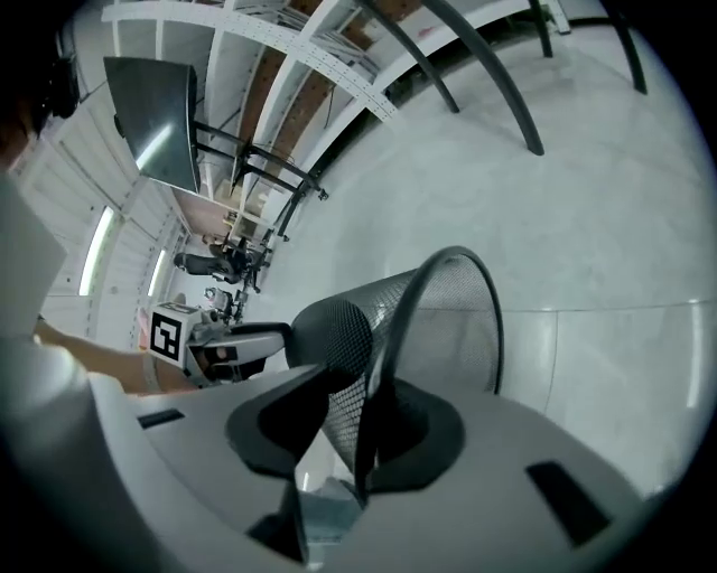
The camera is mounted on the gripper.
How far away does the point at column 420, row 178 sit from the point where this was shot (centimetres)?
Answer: Roughly 39 cm
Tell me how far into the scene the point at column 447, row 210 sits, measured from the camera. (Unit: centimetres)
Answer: Roughly 30 cm
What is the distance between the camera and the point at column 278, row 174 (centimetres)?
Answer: Roughly 190 cm
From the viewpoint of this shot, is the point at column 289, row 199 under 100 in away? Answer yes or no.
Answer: Yes
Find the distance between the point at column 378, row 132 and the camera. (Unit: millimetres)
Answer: Roughly 702 mm
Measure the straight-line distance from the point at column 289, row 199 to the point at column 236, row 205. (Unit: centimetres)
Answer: Roughly 87 cm
